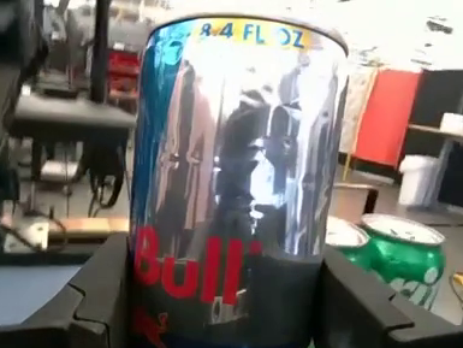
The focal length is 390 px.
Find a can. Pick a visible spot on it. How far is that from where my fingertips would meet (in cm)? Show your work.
Where the fingertips would meet: at (227, 263), depth ≈ 10.9 cm
Can: at (244, 78), depth ≈ 7.6 cm
Forward = object depth − fingertip depth = 7.6 − 10.9 = -3.3 cm
Right of the fingertips ≈ 0.0 cm
Down from the fingertips ≈ -4.2 cm
Straight-line distance = √(forward² + right² + down²) = √((-3.3)² + 0.0² + (-4.2)²) = 5.3 cm
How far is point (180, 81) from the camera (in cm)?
7.9
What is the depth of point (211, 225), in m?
0.078
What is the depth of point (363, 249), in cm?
24.0
